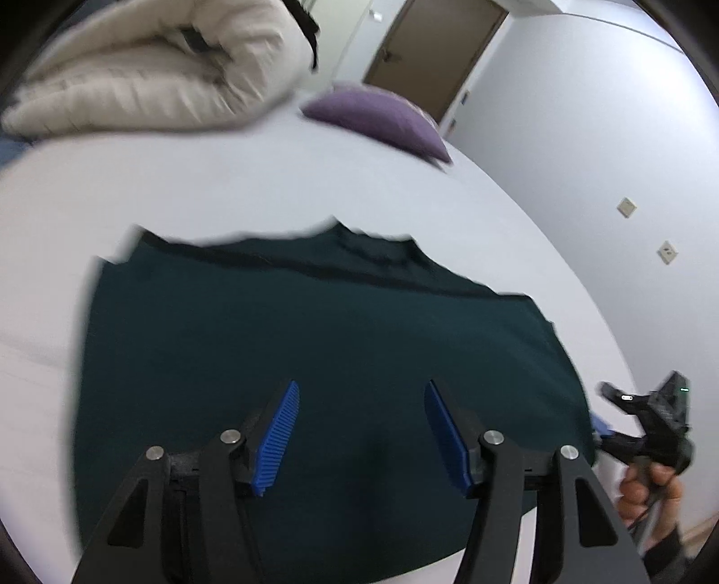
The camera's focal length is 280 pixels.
[INFO] nearer the camera, the purple pillow or point <176, 351>: Point <176, 351>.
[INFO] lens-to-point <579, 424> distance: 215 mm.
[INFO] distance from camera to the dark teal garment at pixel <315, 351>: 174 mm.
